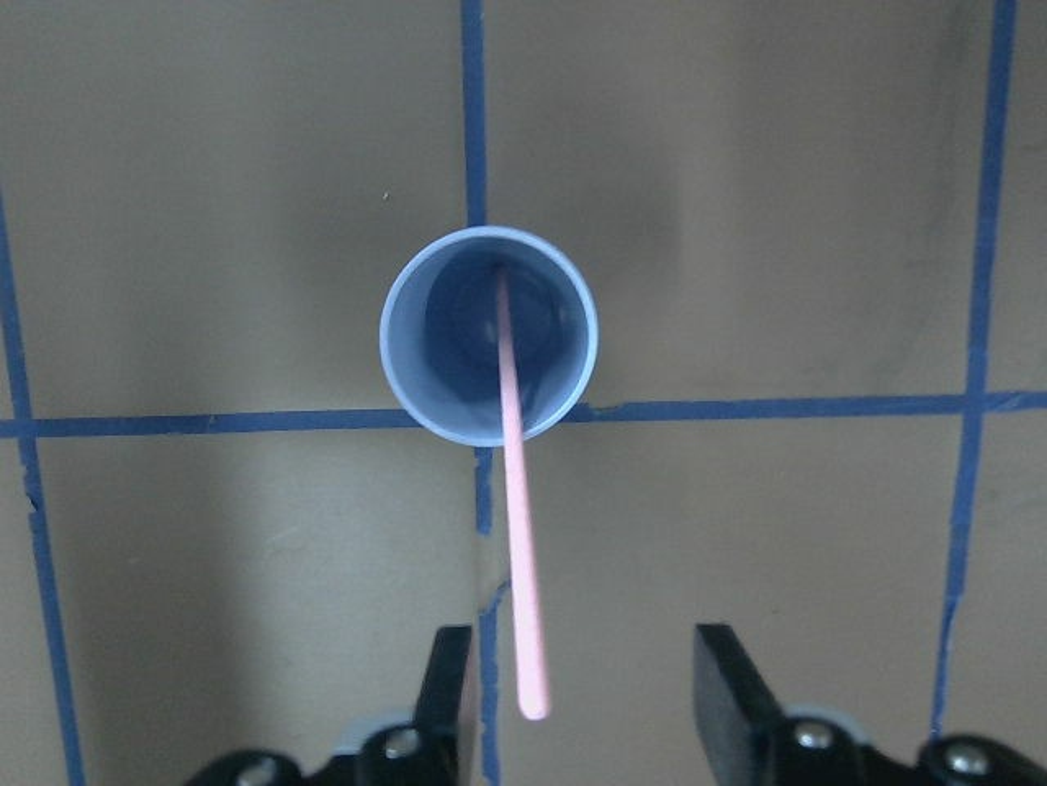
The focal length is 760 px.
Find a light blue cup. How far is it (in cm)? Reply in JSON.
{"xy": [437, 339], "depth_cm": 35.2}
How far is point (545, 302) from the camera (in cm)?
37.2
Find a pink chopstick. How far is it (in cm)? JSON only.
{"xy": [532, 675], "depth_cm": 20.2}
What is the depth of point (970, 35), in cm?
34.5
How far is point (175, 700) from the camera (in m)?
0.426
